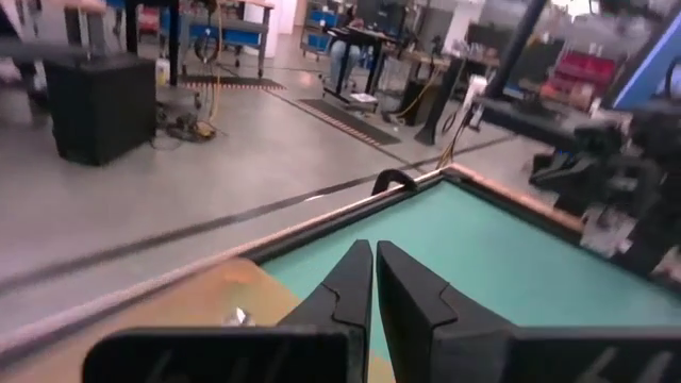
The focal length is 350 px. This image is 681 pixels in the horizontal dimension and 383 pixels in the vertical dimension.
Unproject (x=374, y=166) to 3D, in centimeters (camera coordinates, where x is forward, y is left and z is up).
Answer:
(298.1, -26.3, 24.5)

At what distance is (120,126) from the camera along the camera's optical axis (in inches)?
81.40

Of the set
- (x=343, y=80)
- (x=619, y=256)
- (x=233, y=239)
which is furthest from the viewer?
(x=343, y=80)

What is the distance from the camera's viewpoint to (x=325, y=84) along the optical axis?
4898mm

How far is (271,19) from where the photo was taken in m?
4.910

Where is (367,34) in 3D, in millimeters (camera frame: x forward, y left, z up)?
(4172, -292, 1946)

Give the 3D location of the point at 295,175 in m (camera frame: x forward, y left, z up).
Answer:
(2.528, 0.353, 0.146)

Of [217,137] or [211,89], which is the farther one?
[211,89]

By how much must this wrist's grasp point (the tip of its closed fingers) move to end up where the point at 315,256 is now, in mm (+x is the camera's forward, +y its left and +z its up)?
(324, 45, -59)

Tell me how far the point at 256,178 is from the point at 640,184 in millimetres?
2151

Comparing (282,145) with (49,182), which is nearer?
(49,182)

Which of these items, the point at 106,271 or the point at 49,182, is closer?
the point at 106,271

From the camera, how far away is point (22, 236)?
4.703 feet

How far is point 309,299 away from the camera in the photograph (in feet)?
0.222

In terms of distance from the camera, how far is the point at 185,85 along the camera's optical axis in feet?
11.012

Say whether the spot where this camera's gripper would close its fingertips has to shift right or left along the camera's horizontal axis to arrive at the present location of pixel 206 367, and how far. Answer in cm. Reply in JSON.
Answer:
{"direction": "left", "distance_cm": 2.4}

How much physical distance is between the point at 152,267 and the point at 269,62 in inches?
177.11

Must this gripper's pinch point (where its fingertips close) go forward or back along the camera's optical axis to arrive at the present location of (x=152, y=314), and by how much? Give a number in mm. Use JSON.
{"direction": "forward", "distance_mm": 134}

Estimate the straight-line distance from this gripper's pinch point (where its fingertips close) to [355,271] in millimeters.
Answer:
30

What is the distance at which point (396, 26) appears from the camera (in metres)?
4.101

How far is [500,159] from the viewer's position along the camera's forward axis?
3972 millimetres

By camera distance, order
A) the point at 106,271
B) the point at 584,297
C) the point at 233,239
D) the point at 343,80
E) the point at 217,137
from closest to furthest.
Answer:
1. the point at 584,297
2. the point at 106,271
3. the point at 233,239
4. the point at 217,137
5. the point at 343,80

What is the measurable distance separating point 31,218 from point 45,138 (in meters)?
0.876

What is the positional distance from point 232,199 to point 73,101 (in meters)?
0.958

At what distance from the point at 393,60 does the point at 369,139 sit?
5.680 feet

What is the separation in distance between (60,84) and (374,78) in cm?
355.0

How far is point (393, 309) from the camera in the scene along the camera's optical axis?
3.24 inches
